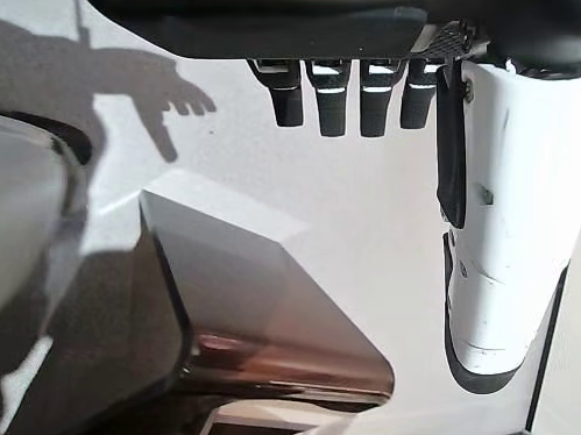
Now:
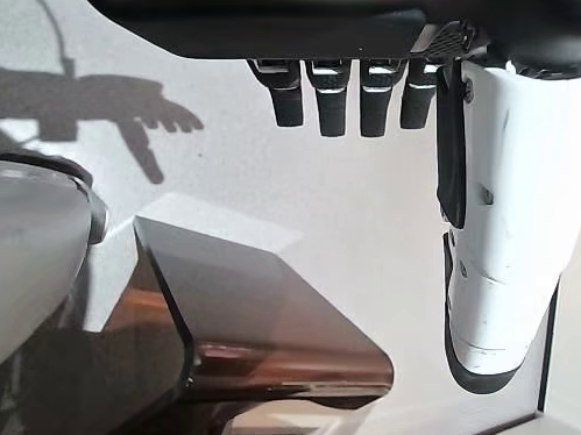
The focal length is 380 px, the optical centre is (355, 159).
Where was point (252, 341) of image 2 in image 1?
[249, 333]
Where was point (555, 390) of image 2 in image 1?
[548, 409]
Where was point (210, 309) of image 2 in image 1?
[208, 295]
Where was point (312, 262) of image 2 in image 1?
[315, 255]
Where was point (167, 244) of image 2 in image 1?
[171, 222]
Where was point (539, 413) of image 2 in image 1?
[526, 432]
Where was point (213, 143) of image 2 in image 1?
[225, 121]
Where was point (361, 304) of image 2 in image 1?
[360, 302]
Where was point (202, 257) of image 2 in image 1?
[204, 239]
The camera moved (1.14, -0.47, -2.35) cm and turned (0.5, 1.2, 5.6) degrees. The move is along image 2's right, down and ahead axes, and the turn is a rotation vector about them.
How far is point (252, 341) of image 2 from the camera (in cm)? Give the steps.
Same point in image 1: (249, 333)
Lens distortion: small
With the camera's turn undone = (249, 333) rotated by (-0.5, -1.2, -5.6) degrees = (258, 348)
Shift in y = 348 − 341 = 7 px, too small to triangulate
Depth by eye ≈ 34.7 cm
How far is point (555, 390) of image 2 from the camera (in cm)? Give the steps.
Same point in image 1: (548, 409)
Lens distortion: small
With the camera's turn undone = (548, 409) rotated by (-0.5, -1.2, -5.6) degrees = (563, 391)
Shift in x = 563 − 555 = 8 px, too small to triangulate
Depth by eye ≈ 139.0 cm
